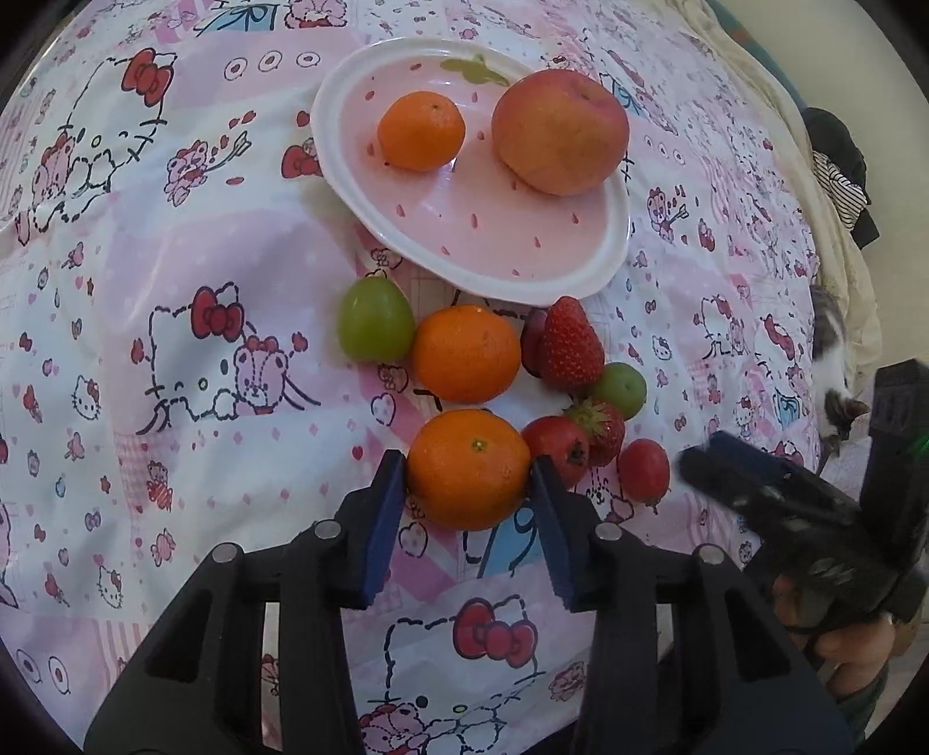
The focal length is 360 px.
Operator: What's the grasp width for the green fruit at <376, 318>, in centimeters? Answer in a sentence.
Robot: A gripper closing on the green fruit at <376, 318> needs an opening of about 3 cm.
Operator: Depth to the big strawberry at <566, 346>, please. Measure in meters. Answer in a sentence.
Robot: The camera sees the big strawberry at <566, 346> at a depth of 0.15 m.
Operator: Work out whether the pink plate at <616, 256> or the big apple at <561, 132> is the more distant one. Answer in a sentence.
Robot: Between the pink plate at <616, 256> and the big apple at <561, 132>, the more distant from the lens is the pink plate.
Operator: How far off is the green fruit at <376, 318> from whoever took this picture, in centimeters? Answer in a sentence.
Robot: From where the picture was taken, the green fruit at <376, 318> is about 13 cm away.
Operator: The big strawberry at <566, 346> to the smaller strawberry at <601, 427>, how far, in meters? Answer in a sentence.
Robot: distance from the big strawberry at <566, 346> to the smaller strawberry at <601, 427> is roughly 0.04 m
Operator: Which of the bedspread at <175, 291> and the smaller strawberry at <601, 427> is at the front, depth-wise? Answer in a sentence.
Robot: Weighing the bedspread at <175, 291> against the smaller strawberry at <601, 427> for camera distance, the nearer is the bedspread.
